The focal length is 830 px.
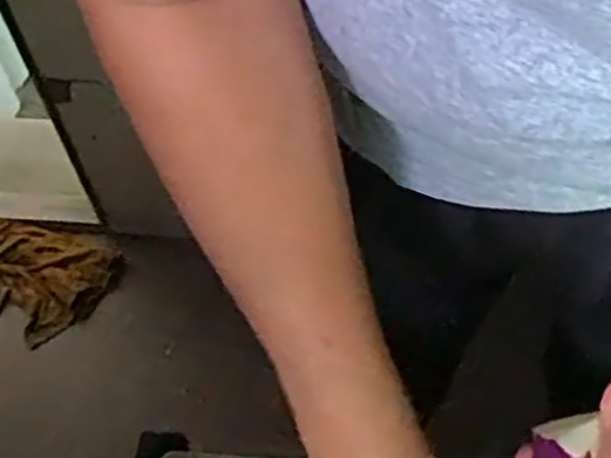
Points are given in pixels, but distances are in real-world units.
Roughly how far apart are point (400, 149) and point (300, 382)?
0.133 m

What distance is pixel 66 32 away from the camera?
115.1 centimetres

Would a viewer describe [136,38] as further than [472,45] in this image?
Yes

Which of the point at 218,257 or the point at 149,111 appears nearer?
the point at 149,111

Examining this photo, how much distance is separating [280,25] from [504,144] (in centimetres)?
10.3

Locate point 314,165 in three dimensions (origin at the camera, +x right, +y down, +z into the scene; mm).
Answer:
(4, -27, 359)

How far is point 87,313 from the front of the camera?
141.7 centimetres

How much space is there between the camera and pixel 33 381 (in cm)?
136.8

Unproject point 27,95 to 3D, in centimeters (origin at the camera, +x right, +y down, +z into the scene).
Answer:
(-69.3, -33.6, 212.9)

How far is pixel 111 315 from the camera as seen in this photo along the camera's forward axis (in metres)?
1.436

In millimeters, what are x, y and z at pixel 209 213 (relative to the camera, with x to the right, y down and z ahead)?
(-40, -6, 354)

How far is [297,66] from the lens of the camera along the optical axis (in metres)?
0.346

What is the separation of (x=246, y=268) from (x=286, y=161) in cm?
5.0

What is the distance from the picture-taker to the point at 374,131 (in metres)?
0.434

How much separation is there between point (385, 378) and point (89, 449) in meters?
1.138

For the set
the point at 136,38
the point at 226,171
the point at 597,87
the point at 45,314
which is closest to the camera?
the point at 597,87

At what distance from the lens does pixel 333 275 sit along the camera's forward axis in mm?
365

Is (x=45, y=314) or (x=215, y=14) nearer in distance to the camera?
(x=215, y=14)

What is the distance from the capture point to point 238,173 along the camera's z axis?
34.7cm

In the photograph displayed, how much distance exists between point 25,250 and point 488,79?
1321 mm

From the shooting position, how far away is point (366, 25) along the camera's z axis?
323mm

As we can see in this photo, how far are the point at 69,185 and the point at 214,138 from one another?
1.803 metres

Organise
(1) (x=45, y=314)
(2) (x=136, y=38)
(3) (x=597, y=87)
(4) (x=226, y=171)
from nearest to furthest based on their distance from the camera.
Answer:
(3) (x=597, y=87)
(2) (x=136, y=38)
(4) (x=226, y=171)
(1) (x=45, y=314)
